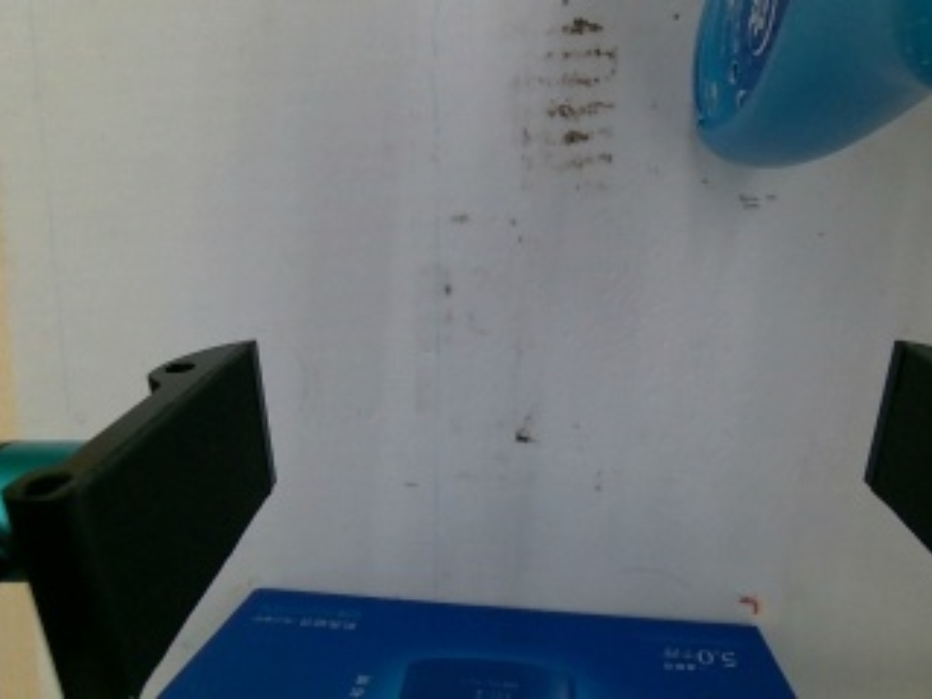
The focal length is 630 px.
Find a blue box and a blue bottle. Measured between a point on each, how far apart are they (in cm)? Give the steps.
Blue box: at (304, 645), depth ≈ 26.9 cm
Blue bottle: at (814, 68), depth ≈ 15.0 cm
Difference across the image ≈ 25.2 cm
Depth difference = 26.9 − 15.0 = 11.9 cm
Distance = √(difference across the image² + depth difference²) = √(25.2² + 11.9²) = 27.9 cm
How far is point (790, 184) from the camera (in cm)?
27.2
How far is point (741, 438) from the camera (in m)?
0.290
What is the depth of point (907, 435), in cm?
9.2
